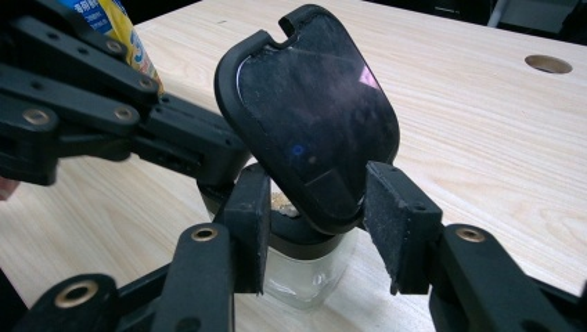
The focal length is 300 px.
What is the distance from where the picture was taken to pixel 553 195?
23.2cm

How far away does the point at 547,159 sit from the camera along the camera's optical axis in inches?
10.17

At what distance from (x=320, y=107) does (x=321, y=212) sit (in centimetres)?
4.4

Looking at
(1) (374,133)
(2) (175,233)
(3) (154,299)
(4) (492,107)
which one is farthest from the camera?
(4) (492,107)

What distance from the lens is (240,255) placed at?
0.235 feet

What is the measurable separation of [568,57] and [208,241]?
515 millimetres

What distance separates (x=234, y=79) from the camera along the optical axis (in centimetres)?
10.9

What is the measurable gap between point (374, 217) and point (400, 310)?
0.379 ft

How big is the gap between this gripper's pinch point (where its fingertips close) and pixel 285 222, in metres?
0.025

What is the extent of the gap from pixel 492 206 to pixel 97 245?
287 mm

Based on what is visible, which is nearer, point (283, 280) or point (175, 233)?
point (283, 280)

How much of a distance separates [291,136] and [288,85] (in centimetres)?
2.1

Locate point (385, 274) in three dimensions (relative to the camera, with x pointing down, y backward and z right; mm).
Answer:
(69, -191, 59)

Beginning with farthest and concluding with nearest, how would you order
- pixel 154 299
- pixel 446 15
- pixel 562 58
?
pixel 446 15 → pixel 562 58 → pixel 154 299

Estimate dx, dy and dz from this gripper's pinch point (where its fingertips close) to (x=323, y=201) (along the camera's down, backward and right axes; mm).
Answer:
(8, -7, 3)

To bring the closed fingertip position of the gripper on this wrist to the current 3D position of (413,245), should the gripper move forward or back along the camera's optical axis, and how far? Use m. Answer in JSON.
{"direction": "back", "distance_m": 0.039}

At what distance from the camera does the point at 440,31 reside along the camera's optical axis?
17.59 inches

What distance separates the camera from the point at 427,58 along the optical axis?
0.388 metres

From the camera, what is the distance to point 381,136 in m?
0.143

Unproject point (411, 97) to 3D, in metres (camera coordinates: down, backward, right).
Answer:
(-0.074, -0.326, 0.129)

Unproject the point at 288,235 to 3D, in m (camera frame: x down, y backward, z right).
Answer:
(0.029, -0.122, -0.002)

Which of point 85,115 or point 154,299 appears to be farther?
point 85,115

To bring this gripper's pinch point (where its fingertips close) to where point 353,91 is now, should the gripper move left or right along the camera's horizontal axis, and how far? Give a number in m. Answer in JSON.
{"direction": "right", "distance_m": 0.019}

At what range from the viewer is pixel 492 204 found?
227 millimetres

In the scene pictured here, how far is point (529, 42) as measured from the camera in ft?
1.372

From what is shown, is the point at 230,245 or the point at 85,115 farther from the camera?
the point at 85,115

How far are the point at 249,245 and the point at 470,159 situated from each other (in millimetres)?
251
